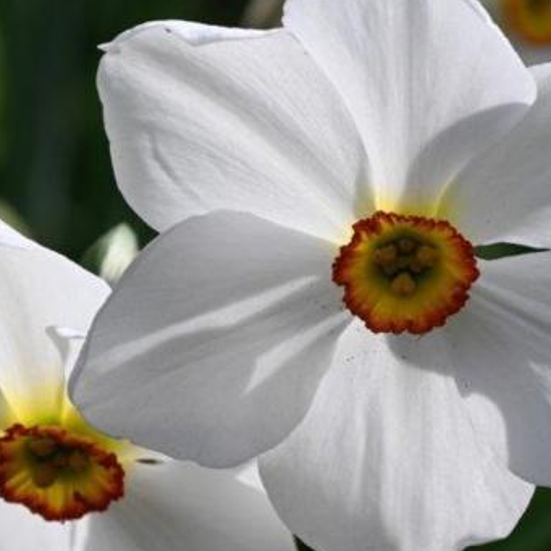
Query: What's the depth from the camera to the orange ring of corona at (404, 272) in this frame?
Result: Somewhere near 283 mm.
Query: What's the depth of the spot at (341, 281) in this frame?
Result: Somewhere near 282 mm.
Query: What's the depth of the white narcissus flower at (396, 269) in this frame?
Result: Somewhere near 283 mm.
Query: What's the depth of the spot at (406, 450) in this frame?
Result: Somewhere near 279 mm.
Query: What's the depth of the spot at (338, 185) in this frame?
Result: Somewhere near 284 mm.
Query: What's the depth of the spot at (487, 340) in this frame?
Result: Somewhere near 283 mm.
